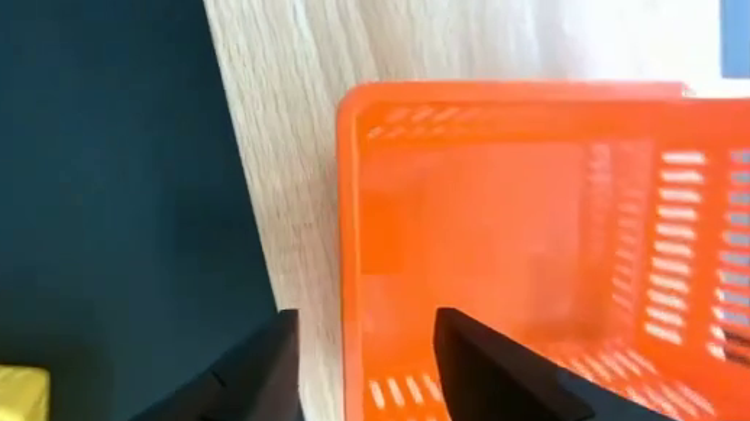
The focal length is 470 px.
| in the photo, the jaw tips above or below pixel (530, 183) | Below |
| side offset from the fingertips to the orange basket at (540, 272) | Right: 8 cm |
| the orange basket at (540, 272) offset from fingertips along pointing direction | 10 cm |
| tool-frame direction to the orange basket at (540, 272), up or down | Down |
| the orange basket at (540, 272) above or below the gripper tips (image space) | Above |
